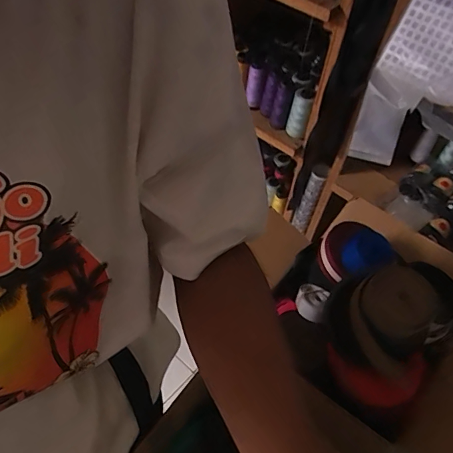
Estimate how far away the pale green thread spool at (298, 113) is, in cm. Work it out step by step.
Edges: (307, 87), (292, 138)
Actual size ≈ 12.2 cm
Size in the image = √((307 − 292)² + (138 − 87)²) = 53 px
Focal length ≈ 420 px
Distance = focal length × actual size ÷ size in the image = 420 × 12.2 ÷ 53 = 96.7 cm
